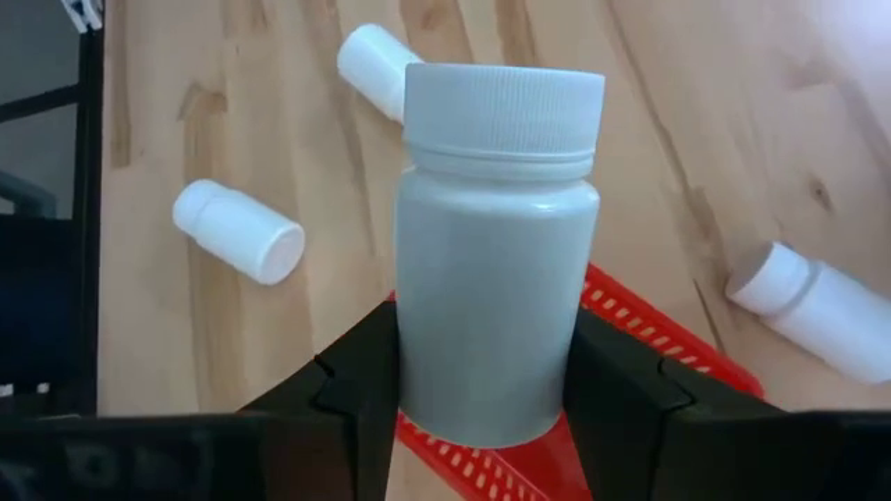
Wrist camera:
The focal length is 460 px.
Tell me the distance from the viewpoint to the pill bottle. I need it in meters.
0.074

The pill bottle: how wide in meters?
0.035

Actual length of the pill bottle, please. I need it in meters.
0.068

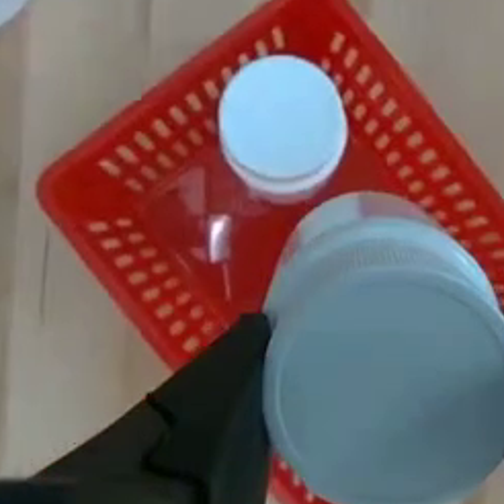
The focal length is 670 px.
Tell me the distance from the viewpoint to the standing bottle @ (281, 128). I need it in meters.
0.190

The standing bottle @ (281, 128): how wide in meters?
0.036

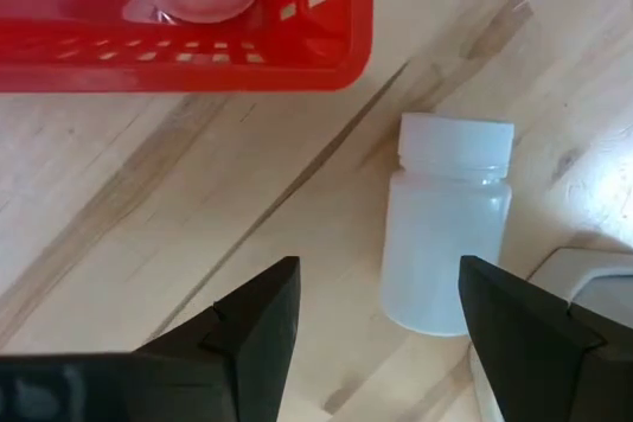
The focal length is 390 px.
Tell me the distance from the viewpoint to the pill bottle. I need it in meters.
0.118

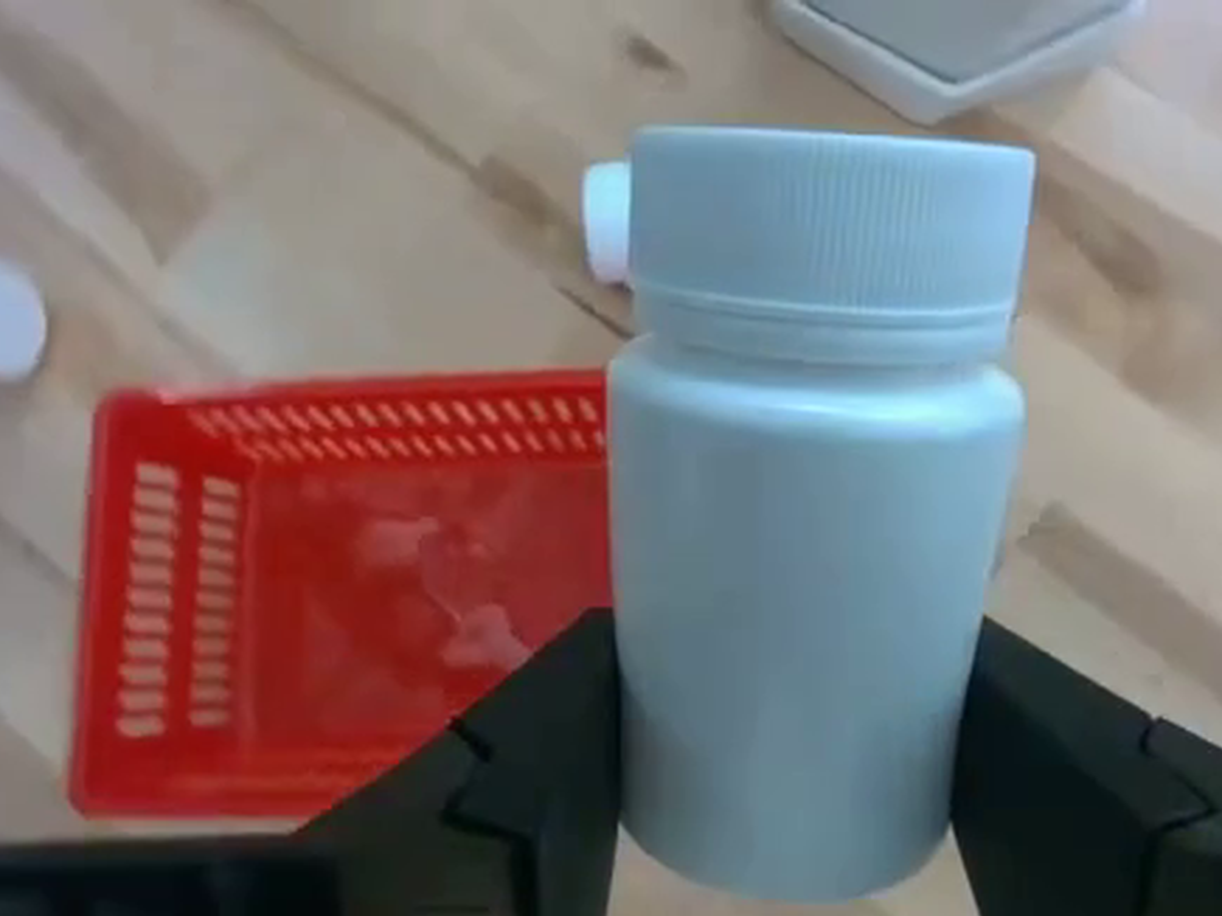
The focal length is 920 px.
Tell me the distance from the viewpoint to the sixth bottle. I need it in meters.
0.075

